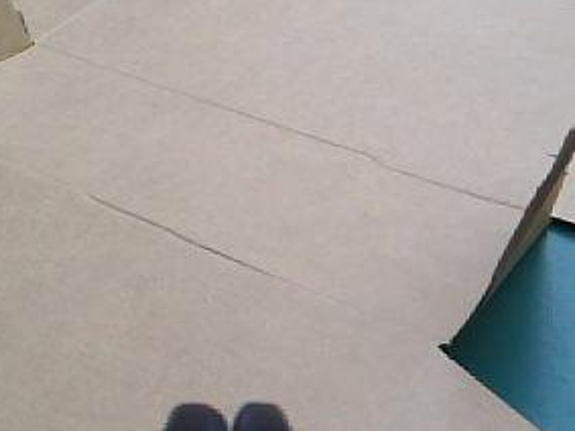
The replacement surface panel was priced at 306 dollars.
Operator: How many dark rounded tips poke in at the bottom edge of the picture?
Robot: There are two dark rounded tips.
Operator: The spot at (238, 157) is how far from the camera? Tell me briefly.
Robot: It's 44.2 cm away.
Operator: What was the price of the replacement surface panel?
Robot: The replacement surface panel was priced at 306 dollars.
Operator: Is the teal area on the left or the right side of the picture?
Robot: Right
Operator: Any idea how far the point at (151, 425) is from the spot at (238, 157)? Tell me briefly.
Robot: About 15.2 cm, straight-line.
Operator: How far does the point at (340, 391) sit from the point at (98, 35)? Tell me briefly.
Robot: Roughly 27.1 cm.
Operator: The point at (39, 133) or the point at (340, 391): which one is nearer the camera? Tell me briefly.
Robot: The point at (340, 391) is the nearer one.
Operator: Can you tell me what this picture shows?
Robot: It shows a pale beige surface with two thin dark lines running across it, a teal area beside a thin upright brownish edge, and two dark rounded tips at the bottom.
